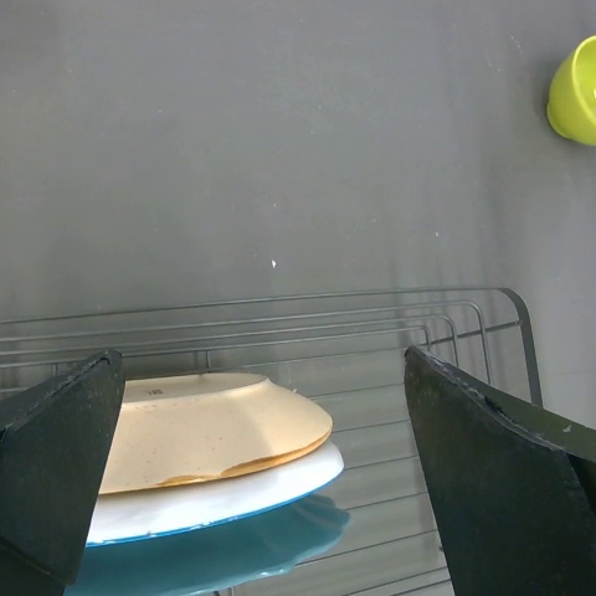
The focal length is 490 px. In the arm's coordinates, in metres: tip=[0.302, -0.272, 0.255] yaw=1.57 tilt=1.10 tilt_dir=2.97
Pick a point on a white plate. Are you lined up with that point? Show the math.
White plate: pixel (159, 512)
Going straight down, the gripper lands at: (174, 380)
Offset right in the image ≈ -0.025 m
Offset up in the image ≈ -0.049 m
Image right, in the arm's axes = (cos(yaw), sin(yaw)) = (cos(1.57), sin(1.57)) = (0.001, 1.000)
Image up, in the arm's axes = (-sin(yaw), cos(yaw)) = (-1.000, 0.001)
Move = offset right · image right + offset up · image up = -0.025 · (0.001, 1.000) + (-0.049) · (-1.000, 0.001) = (0.049, -0.025) m
New position = tip + move = (0.302, -0.272) + (0.049, -0.025) = (0.351, -0.297) m
Distance to move = √(0.049² + (-0.025)²) = 0.055 m
Lined up (within 0.02 m)? 0.055 ≥ 0.02, so no
